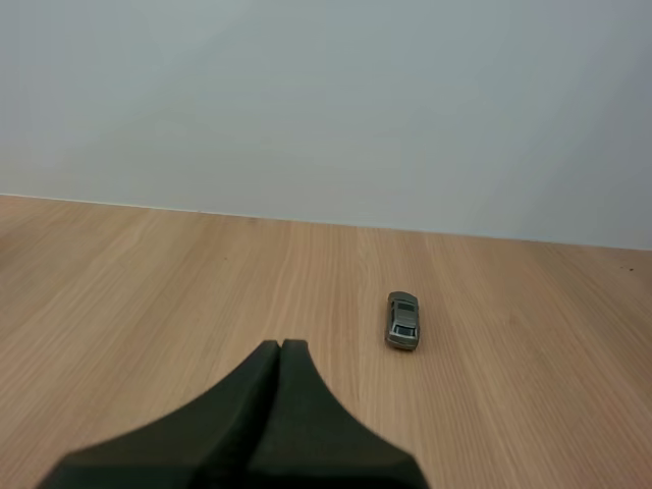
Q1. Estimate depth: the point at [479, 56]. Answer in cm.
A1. 43.9 centimetres

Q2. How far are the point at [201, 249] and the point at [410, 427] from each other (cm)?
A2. 31.1 centimetres

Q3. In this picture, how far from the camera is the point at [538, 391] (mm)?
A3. 330 millimetres

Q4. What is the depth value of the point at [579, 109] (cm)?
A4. 46.8 centimetres

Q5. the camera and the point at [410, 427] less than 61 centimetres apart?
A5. yes

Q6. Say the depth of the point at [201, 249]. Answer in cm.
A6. 47.4 centimetres

